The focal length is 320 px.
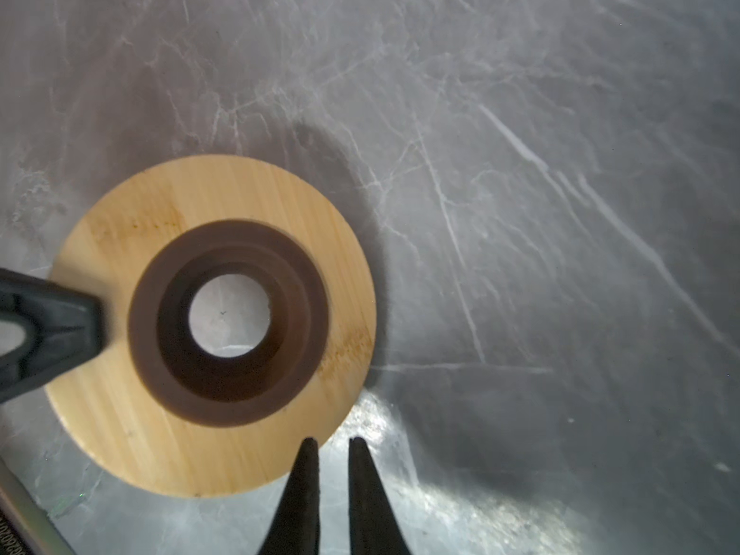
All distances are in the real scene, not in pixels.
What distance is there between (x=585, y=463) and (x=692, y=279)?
0.061 metres

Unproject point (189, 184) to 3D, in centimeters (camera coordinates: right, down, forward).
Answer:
(-6.0, -2.8, 9.9)

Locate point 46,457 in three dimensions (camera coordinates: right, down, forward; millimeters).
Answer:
(-207, 108, 186)

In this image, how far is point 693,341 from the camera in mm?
104

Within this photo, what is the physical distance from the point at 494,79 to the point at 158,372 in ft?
0.493

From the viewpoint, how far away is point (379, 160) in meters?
0.132

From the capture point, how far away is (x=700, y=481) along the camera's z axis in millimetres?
103

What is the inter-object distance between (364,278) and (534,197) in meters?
0.064

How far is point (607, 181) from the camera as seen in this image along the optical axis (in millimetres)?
111

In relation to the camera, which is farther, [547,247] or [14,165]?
[14,165]

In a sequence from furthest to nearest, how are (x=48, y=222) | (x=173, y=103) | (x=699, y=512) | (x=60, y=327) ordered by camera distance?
1. (x=48, y=222)
2. (x=173, y=103)
3. (x=699, y=512)
4. (x=60, y=327)

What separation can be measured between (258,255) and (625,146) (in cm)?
12.4

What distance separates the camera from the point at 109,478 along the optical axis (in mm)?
169

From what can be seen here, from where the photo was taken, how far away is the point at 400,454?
0.412ft

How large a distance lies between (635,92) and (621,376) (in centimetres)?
8.4

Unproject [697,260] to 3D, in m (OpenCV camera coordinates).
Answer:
(0.095, -0.005, 0.104)

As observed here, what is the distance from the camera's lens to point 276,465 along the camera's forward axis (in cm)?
10.9

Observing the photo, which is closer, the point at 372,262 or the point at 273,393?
the point at 273,393

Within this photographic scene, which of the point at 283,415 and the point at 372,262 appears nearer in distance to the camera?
the point at 283,415

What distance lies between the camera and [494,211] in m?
0.120

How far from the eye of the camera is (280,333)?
0.394 feet

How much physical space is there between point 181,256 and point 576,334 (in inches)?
5.16

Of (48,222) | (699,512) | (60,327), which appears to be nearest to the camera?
(60,327)
